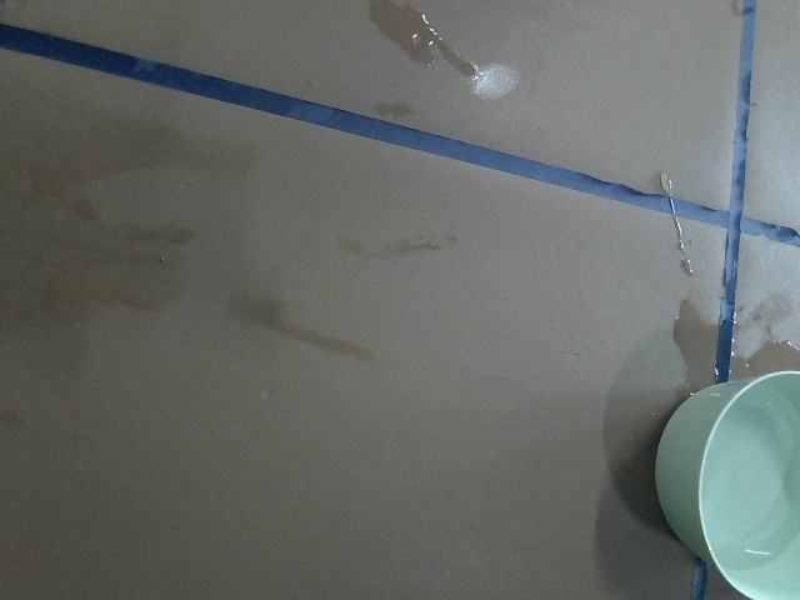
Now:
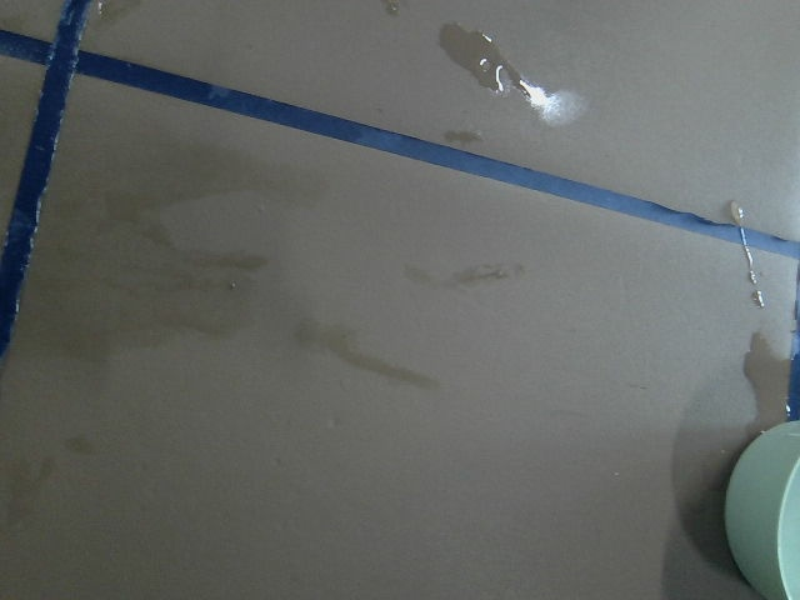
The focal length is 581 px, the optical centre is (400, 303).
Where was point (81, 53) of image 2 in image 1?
[2, 26]
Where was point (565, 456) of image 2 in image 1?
[500, 421]
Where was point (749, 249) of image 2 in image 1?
[678, 219]
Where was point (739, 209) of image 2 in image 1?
[669, 180]
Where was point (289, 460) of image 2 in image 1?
[224, 430]
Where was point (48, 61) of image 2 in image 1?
out of view
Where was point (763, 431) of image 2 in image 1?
[691, 394]
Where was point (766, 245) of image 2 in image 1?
[696, 215]
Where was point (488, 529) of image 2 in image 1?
[424, 493]
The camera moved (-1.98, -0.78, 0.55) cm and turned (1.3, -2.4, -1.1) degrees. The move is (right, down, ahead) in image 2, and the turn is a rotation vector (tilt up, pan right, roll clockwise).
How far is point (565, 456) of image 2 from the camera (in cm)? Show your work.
Same point in image 1: (500, 421)
Lens distortion: small
Without the rotation = (500, 421) rotated by (-1.3, 2.4, 1.1) degrees = (523, 438)
Shift in x = 523 − 565 = -42 px
Pixels from centre = 523 − 400 = 123 px
Depth = (focal length × move right − pixels from centre × move ahead) / shift = (581 × (-1.98) − 123 × 0.55) / (-42) = (-1150.38 − 67.65) / (-42) = -1218.03 / (-42) = 29.0 cm
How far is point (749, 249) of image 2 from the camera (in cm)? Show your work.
Same point in image 1: (678, 219)
Lens distortion: small
Without the rotation = (678, 219) rotated by (-1.3, 2.4, 1.1) degrees = (709, 236)
Shift in x = 709 − 749 = -40 px
Pixels from centre = 709 − 400 = 309 px
Depth = (focal length × move right − pixels from centre × move ahead) / shift = (581 × (-1.98) − 309 × 0.55) / (-40) = (-1150.38 − 169.95) / (-40) = -1320.33 / (-40) = 33.0 cm
